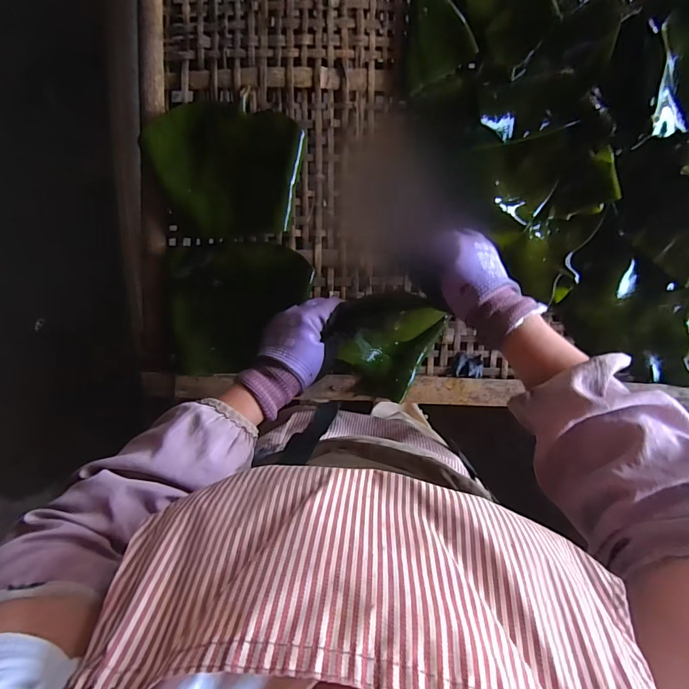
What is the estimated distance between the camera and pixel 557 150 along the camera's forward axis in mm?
536

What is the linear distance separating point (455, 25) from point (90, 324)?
180.9cm

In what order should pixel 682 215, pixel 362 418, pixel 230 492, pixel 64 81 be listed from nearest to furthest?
pixel 230 492
pixel 682 215
pixel 362 418
pixel 64 81

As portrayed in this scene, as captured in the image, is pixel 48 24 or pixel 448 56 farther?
pixel 48 24

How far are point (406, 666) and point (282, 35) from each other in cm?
66.5

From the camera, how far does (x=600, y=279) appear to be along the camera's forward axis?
55.8cm

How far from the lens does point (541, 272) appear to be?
21.22 inches

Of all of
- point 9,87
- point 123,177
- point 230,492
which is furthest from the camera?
point 9,87

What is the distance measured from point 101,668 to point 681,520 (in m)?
0.322

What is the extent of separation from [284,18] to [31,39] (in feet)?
5.121

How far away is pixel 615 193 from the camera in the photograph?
0.522 m

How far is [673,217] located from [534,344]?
349 millimetres

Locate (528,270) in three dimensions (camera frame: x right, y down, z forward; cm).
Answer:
(23.4, -9.4, 53.4)

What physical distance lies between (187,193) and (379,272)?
27.6 cm

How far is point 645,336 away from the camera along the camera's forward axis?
1.883ft

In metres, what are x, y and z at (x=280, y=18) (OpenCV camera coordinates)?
(-0.084, -0.427, 0.550)

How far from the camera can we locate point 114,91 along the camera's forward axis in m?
0.613

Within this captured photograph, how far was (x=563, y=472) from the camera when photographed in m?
0.332

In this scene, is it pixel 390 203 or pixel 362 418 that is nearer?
pixel 390 203

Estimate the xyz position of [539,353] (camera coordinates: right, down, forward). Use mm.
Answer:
(160, 8, 342)

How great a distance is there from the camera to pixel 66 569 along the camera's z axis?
0.262m

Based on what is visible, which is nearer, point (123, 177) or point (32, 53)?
point (123, 177)

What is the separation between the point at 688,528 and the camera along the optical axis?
0.259 meters
